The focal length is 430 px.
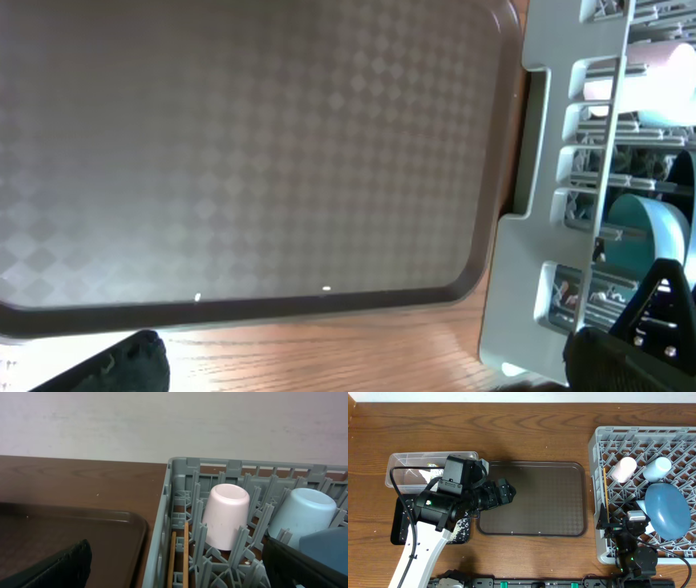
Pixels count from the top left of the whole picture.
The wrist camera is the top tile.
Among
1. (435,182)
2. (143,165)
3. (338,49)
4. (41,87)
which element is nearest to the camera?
(41,87)

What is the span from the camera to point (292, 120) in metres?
0.318

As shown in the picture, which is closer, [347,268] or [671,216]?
[347,268]

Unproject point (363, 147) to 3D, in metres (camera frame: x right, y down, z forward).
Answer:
(0.013, -0.040, 0.351)

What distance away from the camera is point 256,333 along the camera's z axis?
325 millimetres

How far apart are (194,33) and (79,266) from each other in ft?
0.520

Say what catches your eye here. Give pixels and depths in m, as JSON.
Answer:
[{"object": "brown tray", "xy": [229, 133], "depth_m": 0.295}, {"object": "rack", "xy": [534, 226], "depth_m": 0.408}]

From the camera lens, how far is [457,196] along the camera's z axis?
411mm

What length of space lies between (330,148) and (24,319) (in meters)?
0.220

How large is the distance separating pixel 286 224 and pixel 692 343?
0.287 metres

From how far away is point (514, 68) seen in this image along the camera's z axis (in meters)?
0.423

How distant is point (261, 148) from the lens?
30.8cm

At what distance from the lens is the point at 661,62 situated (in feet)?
1.270

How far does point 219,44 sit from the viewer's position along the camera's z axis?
0.285m

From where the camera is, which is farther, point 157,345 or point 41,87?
point 41,87

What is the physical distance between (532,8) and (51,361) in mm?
488

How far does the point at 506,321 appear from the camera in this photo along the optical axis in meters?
0.427

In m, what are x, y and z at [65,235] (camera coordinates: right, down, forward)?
(-0.165, 0.023, 0.256)
